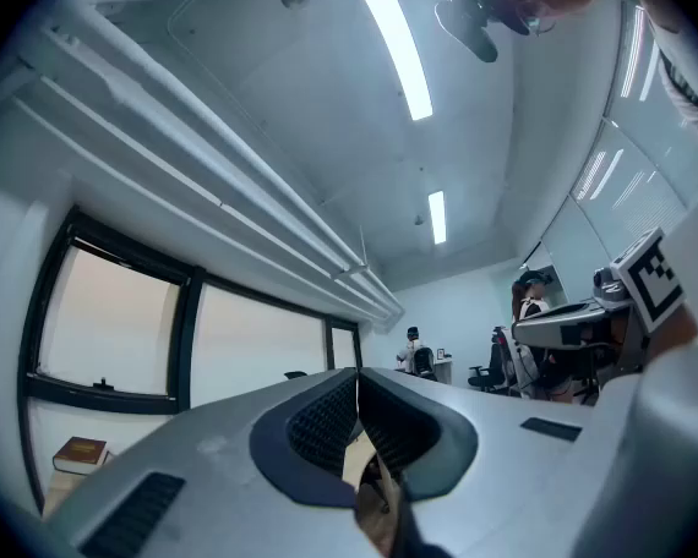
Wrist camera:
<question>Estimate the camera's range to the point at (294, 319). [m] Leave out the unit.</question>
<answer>1.92</answer>
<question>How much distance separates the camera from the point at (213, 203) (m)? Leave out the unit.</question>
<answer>0.90</answer>
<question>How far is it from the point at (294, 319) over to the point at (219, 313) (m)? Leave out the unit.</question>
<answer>0.83</answer>
